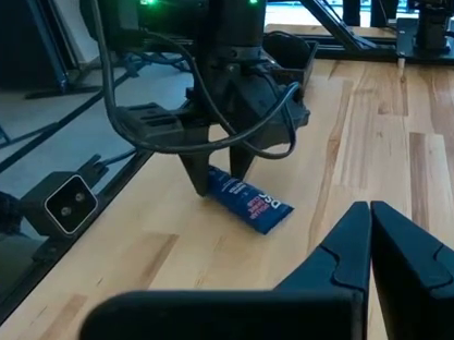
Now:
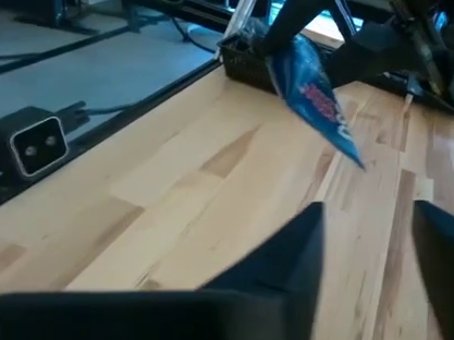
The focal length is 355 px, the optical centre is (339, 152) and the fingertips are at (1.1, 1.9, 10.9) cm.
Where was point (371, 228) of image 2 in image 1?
[392, 196]
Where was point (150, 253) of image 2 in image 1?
[194, 271]
